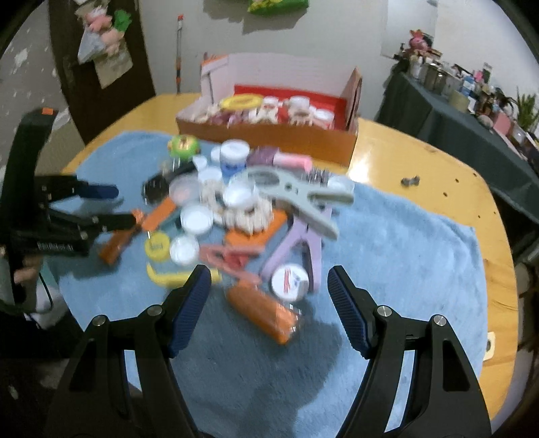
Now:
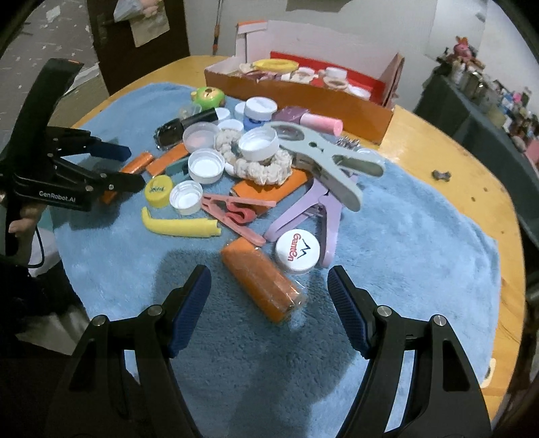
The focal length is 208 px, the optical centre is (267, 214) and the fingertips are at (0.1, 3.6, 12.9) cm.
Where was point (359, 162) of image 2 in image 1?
[331, 196]
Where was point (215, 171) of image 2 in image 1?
[205, 223]
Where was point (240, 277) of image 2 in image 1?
[247, 313]
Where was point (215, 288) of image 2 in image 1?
[227, 325]
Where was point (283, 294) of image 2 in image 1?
[285, 321]
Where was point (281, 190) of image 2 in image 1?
[267, 234]
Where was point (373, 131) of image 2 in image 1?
[340, 155]
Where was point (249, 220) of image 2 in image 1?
[244, 264]
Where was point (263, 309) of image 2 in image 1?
[271, 335]
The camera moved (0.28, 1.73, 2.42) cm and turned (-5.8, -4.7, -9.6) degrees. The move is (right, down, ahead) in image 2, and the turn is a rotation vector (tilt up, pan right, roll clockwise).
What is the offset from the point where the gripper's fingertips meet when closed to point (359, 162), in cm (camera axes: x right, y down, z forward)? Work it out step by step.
Match in image 1: (331, 196)
Lens distortion: too large to triangulate
Depth ≈ 15.3 cm
Right of the camera ≈ 7.4 cm
Down from the camera ≈ -4.3 cm
From the fingertips = (right, down, depth) - fingertips = (7.4, -4.3, 15.3) - (0.1, 3.6, 12.9) = (7.3, -7.9, 2.4) cm
Between the fingers? no
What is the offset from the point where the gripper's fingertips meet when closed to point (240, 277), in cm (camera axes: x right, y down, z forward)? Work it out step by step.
Match in image 1: (247, 313)
Lens distortion: too large to triangulate
Depth ≈ 12.9 cm
Right of the camera = (x - centre x) · depth / focal length = (240 - 267) · 12.9 / 208 = -1.7 cm
Down from the camera = (y - centre y) · depth / focal length = (277 - 214) · 12.9 / 208 = 3.9 cm
From the fingertips = (right, down, depth) - fingertips = (-1.7, 3.9, 12.9) - (0.1, 3.6, 12.9) = (-1.8, 0.3, 0.0) cm
Between the fingers? yes
